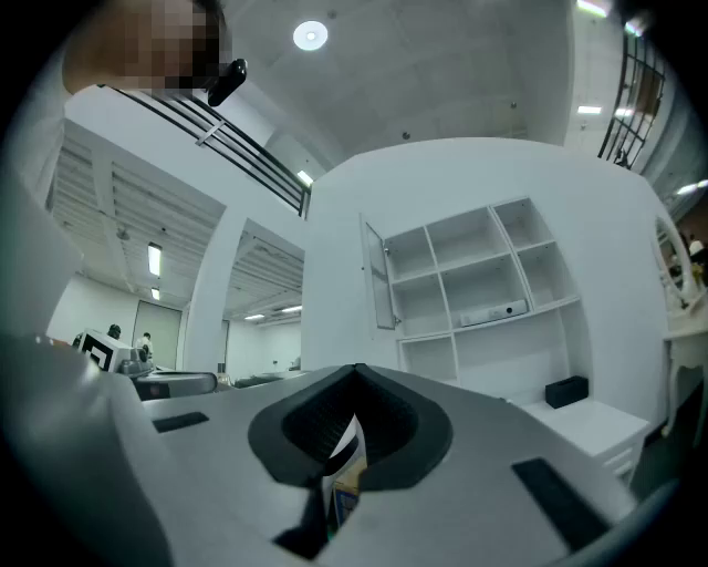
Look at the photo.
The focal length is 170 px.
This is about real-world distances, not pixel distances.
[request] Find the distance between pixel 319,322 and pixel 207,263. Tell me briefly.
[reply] Around 104.6 centimeters.
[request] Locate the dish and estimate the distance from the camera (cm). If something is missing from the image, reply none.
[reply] none
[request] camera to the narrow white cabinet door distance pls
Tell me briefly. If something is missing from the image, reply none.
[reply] Roughly 87.1 centimeters.
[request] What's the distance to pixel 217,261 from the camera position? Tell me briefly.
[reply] Close to 104.8 centimeters.
